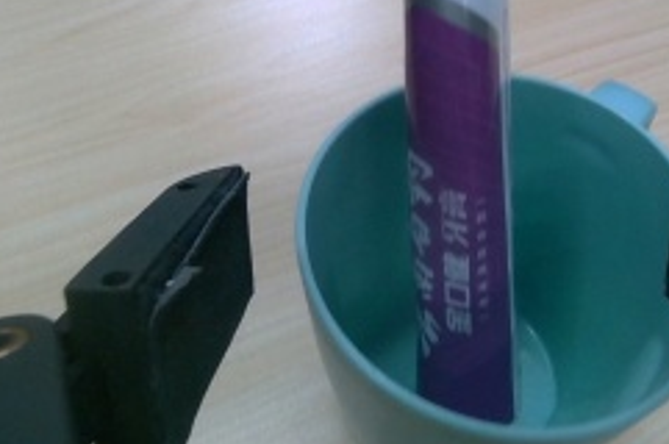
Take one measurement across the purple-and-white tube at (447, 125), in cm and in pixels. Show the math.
Real span ≈ 1.9 cm
Edge pixels: (409, 126), (506, 125)
Apparent span = √((506 − 409)² + (126 − 125)²) = 97 px
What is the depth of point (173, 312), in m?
0.071
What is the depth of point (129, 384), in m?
0.066
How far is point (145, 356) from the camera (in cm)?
6.6
